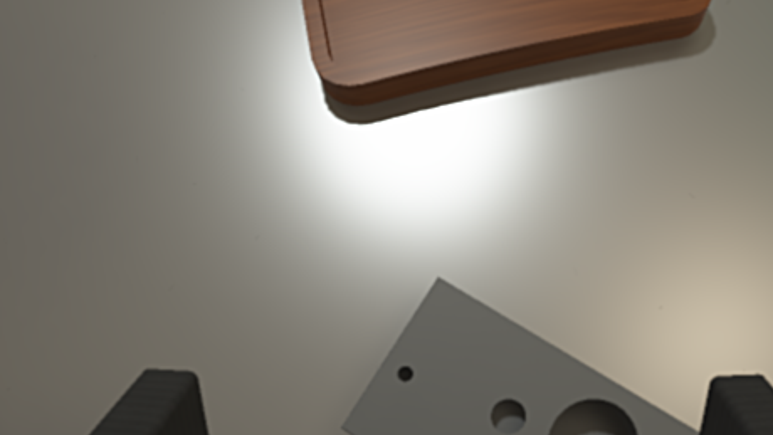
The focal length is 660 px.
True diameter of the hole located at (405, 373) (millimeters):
6 millimetres
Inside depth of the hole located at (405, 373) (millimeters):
9 millimetres
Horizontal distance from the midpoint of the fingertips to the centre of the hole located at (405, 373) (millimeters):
35 millimetres
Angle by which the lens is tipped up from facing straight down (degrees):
22 deg
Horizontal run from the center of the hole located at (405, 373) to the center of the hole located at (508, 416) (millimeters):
41 millimetres
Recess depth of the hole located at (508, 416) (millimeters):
9 millimetres
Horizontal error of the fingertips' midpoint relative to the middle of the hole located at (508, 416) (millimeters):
14 millimetres
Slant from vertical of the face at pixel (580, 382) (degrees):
90 deg
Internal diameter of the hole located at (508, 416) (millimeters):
13 millimetres
